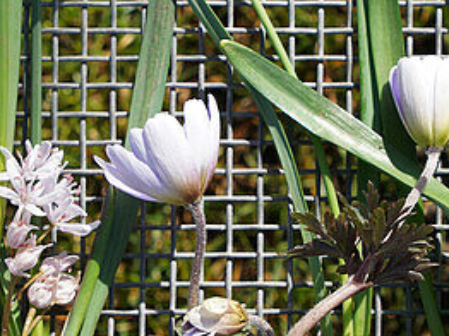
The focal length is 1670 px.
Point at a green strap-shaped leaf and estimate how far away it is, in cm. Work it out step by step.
Position in the image: (314, 112)
Opposite edges: (223, 47), (413, 180)
Span in pixels = sqrt((413 - 223)**2 + (180 - 47)**2) = 232 px
Physical span ~ 4.9 cm
Depth = focal length * physical span / span in pixels = 1670 * 4.9 / 232 = 35.3 cm
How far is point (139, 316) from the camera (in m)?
0.37
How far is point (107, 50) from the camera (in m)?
0.38
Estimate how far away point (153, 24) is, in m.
0.36
